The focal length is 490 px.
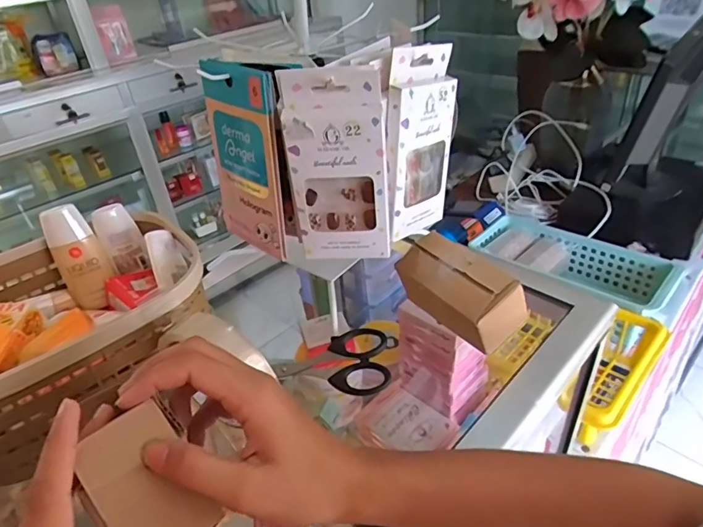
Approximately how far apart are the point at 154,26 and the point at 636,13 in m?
1.718

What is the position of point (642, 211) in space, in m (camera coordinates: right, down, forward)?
(0.551, -0.098, 0.937)

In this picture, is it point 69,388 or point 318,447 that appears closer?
point 318,447

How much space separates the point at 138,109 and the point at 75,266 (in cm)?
133.4

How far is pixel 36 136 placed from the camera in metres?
1.423

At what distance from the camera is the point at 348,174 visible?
35.5cm

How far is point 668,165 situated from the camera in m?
0.965

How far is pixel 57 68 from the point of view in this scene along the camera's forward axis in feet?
5.175

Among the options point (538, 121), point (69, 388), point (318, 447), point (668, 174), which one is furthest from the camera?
point (538, 121)

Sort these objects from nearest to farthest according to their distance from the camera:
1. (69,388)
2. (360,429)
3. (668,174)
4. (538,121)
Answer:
(69,388) < (360,429) < (668,174) < (538,121)

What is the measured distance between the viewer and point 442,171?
412mm

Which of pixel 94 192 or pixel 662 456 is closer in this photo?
pixel 662 456

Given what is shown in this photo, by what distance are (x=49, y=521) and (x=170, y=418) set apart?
65 millimetres

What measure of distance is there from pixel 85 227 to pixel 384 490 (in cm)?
33.3

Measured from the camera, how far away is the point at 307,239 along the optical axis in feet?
1.283

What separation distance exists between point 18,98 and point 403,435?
147.0 cm

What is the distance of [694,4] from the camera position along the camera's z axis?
3.756 feet

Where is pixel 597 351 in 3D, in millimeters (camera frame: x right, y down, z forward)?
(232, 83, 465)

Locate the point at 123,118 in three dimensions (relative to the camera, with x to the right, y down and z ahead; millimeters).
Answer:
(-725, -462, 1570)

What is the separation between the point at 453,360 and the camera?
52.9 centimetres

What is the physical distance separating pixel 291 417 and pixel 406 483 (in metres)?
0.076

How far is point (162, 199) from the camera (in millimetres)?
1726

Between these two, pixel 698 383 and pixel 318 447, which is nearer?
pixel 318 447
